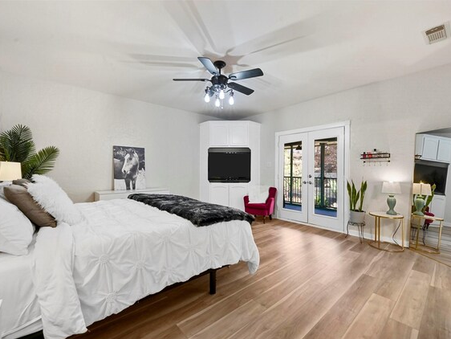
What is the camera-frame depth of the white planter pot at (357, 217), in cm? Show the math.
Edge pixels: (349, 216), (365, 216)
Physical size parallel to the image plane ≈ 27.5 cm
Apparent size = 365 - 349 = 16 px
Focal length ≈ 210 px
Distance from the camera = focal length × physical size / apparent size = 210 × 27.5 / 16 = 360.9 cm
